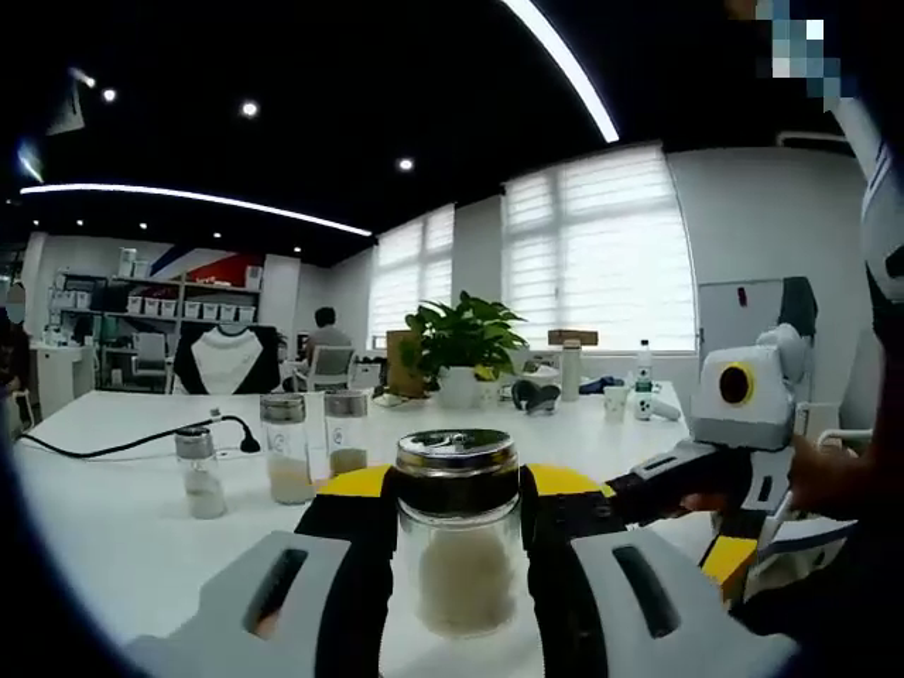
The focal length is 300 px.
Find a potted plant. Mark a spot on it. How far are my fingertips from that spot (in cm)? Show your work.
Where the fingertips would meet: pixel (455, 451), depth ≈ 12.4 cm
Potted plant: pixel (462, 345), depth ≈ 88.9 cm
Ahead = object depth - fingertip depth = 88.9 - 12.4 = 76.5 cm
Right of the fingertips ≈ 0.5 cm
Down from the fingertips ≈ -2.5 cm
Straight-line distance = sqrt(ahead^2 + right^2 + down^2) = sqrt(76.5^2 + 0.5^2 + (-2.5)^2) = 76.5 cm
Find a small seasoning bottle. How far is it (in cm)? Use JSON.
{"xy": [343, 406], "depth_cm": 32.1}
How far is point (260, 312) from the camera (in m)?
4.03
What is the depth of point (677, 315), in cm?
174.4
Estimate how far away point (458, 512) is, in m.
0.09
